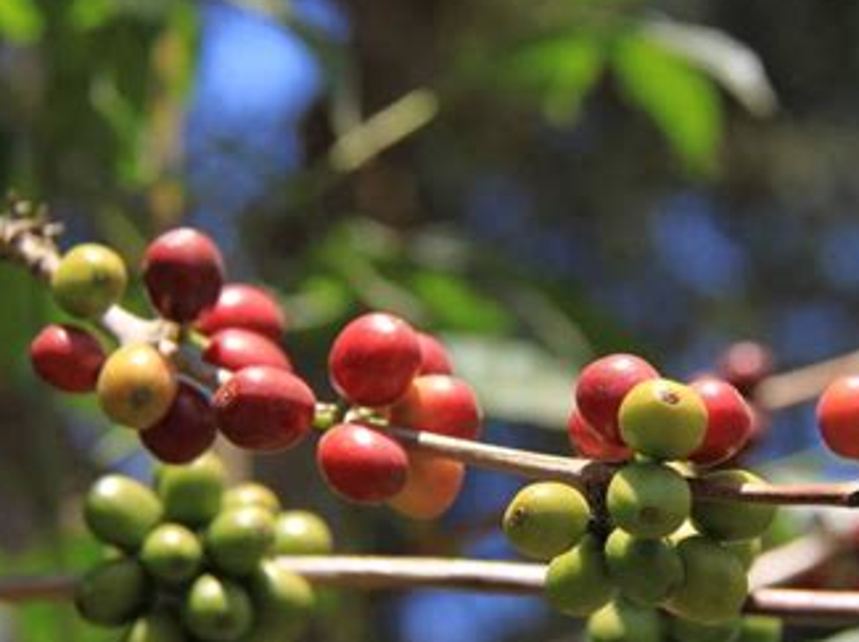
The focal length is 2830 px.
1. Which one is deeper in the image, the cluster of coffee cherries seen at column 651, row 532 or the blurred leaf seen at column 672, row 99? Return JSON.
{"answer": "blurred leaf"}
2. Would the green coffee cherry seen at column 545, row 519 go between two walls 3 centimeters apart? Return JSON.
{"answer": true}
